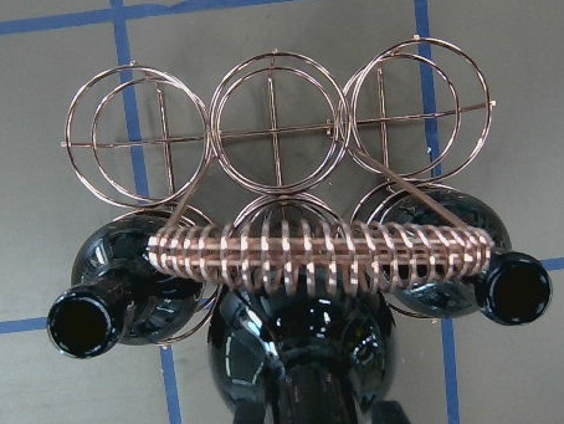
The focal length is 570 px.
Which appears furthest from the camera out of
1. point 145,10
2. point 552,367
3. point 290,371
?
point 552,367

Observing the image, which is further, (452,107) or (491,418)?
(491,418)

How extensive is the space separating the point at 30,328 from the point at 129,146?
0.17 meters

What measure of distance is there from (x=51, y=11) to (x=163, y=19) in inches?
3.43

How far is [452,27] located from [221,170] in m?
0.22

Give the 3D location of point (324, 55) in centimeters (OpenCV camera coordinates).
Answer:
(3.4, -12.4, 45.7)

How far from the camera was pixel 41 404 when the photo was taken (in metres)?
0.48

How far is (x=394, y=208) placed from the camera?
0.36m

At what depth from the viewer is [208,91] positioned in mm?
458

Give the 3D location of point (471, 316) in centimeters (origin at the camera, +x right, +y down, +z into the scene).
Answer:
(16.0, 8.8, 48.4)

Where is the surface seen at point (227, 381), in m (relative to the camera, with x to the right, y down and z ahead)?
(-0.018, 0.058, 0.195)

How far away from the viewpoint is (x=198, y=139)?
1.505 feet

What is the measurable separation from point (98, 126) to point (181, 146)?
0.07m

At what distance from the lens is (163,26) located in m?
0.45

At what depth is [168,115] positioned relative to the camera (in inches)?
18.07

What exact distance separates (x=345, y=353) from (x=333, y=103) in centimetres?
31.1

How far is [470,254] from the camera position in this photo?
154 millimetres

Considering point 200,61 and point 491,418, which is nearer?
point 200,61

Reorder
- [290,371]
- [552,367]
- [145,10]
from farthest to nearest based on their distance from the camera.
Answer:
[552,367] → [145,10] → [290,371]

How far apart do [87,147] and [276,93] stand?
0.16 m

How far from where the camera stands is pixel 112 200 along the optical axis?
46.1 centimetres

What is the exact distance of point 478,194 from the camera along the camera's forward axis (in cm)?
47.2

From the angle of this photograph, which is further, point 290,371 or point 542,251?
point 542,251
